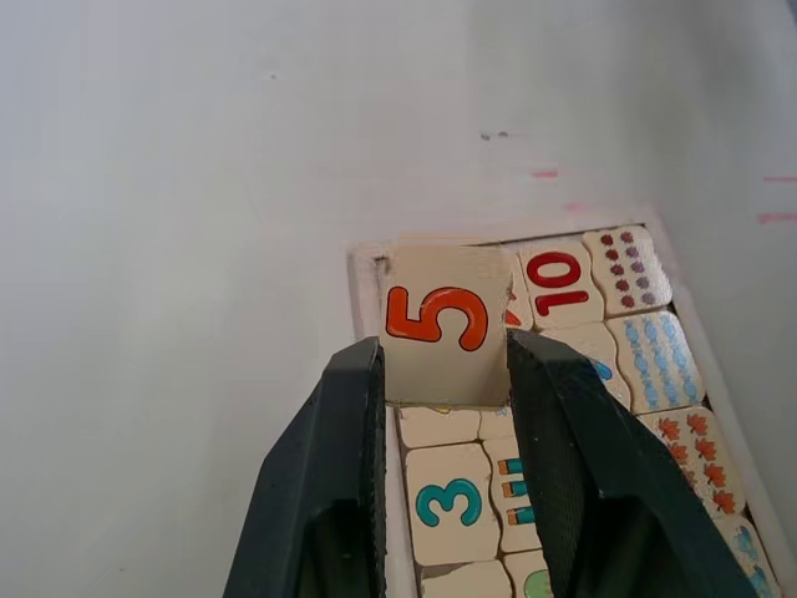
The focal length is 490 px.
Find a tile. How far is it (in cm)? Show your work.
Position in the image: (455, 528)
Edges: (446, 446), (458, 562)
Size in the image = √((458 − 446)² + (562 − 446)²) = 117 px
True size ≈ 3.6 cm
Depth = focal length × true size ÷ size in the image = 490 × 3.6 ÷ 117 = 15.1 cm
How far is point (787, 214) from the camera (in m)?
0.205
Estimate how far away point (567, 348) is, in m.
0.088
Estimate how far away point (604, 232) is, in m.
0.199
